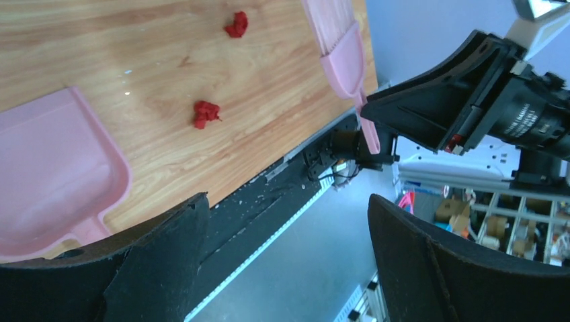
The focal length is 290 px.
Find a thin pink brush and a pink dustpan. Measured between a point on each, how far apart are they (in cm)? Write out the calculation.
Thin pink brush: pixel (333, 23), depth ≈ 22.6 cm
Pink dustpan: pixel (64, 167), depth ≈ 30.1 cm
Gap across the image ≈ 29.4 cm
Depth gap = 30.1 - 22.6 = 7.5 cm
Total distance = sqrt(gap across the image^2 + depth gap^2) = sqrt(29.4^2 + 7.5^2) = 30.3 cm
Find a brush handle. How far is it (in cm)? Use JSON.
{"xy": [369, 129], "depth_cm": 30.0}
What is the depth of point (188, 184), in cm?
40.6
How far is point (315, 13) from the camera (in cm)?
20.6
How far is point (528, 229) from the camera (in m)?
3.028
